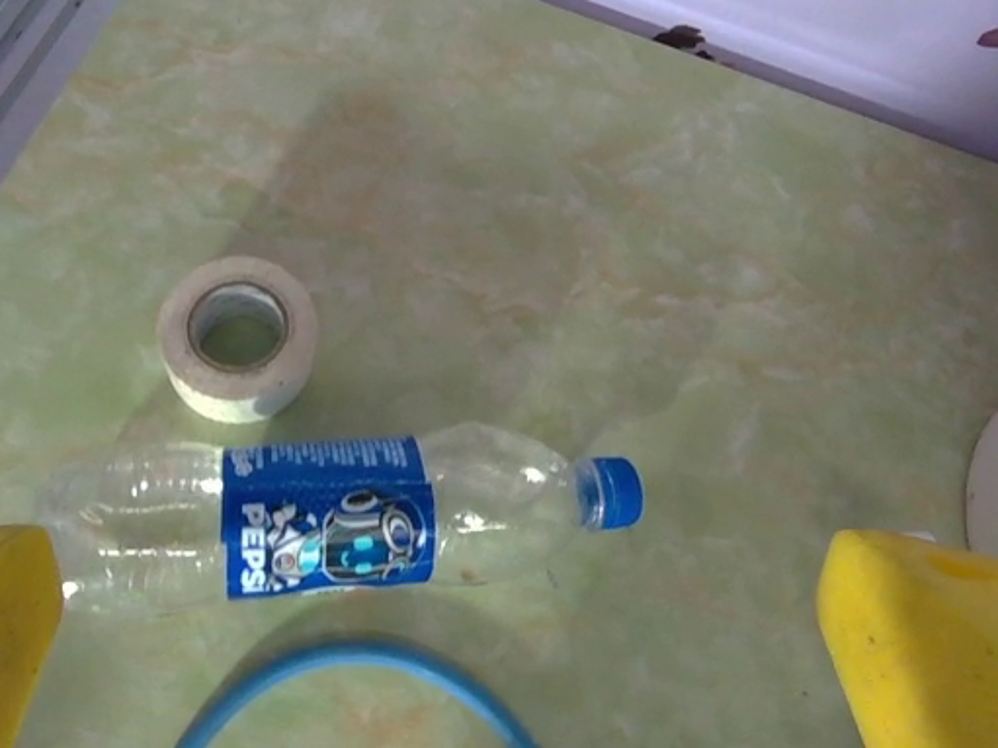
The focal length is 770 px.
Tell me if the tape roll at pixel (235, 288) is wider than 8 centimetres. No.
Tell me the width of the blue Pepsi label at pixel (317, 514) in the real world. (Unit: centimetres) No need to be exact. Around 5 centimetres across.
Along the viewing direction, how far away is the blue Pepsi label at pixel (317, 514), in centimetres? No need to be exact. The camera is 28 centimetres from the blue Pepsi label at pixel (317, 514).
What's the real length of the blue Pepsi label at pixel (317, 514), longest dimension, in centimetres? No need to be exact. 8 centimetres, roughly.
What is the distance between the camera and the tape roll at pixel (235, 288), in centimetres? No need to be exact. Depth: 34 centimetres.
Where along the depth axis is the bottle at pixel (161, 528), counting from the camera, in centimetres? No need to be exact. Depth: 32 centimetres.
